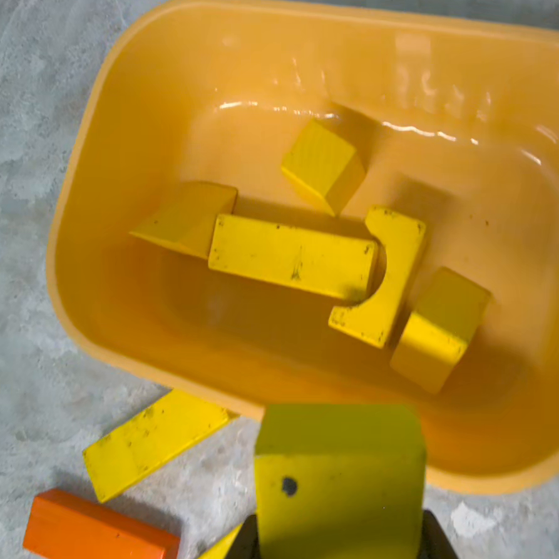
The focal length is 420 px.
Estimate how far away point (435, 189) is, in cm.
22.2
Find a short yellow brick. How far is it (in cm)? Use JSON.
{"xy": [277, 253], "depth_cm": 21.9}
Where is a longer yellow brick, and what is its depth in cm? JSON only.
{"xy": [177, 420], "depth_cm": 22.8}
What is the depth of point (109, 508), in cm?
24.2
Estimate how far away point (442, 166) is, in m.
0.223
